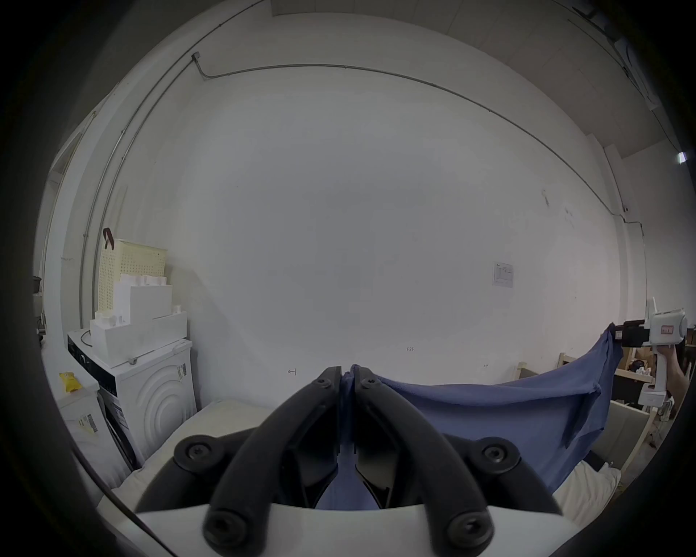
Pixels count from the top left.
The z-distance from the camera to the surface at (372, 360) is 108 cm.
A straight line from the surface at (199, 339) to the surface at (192, 318) would be 14 cm long.
From the viewpoint of this photo, the surface at (199, 339) is 102 cm away.
Seen from the camera, of the surface at (465, 138) and the surface at (192, 318) the further one is the surface at (465, 138).
